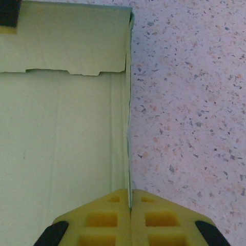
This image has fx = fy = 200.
What distance is the side wall at (128,128) from the camera at, in metres? Format: JSON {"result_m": 0.12}
Quick one: depth of the spot at pixel (175,110), in metres? Format: JSON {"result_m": 0.13}
The spot at pixel (175,110) is how far from the side wall at (128,128), in metres? Format: JSON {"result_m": 0.03}
I want to know how far the spot at pixel (0,96) is from the camera. In metres, please. Format: JSON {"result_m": 0.12}
